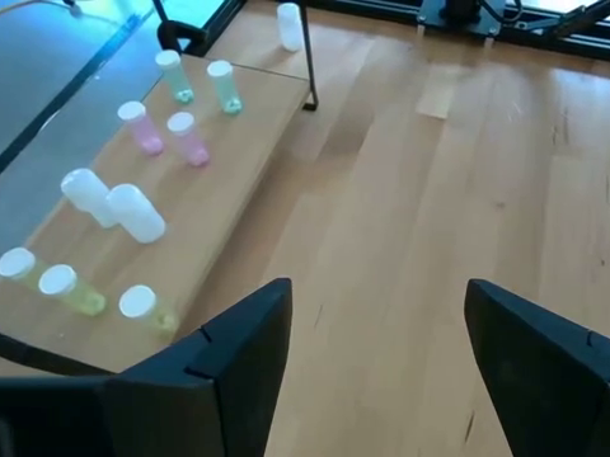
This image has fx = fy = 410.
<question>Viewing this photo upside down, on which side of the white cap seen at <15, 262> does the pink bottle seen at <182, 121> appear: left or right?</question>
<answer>Left</answer>
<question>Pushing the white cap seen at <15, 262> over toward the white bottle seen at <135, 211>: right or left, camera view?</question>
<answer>Right</answer>
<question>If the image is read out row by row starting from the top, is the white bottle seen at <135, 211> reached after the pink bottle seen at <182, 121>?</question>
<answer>Yes</answer>
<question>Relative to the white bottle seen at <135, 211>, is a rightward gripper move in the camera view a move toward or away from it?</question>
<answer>Away from</answer>
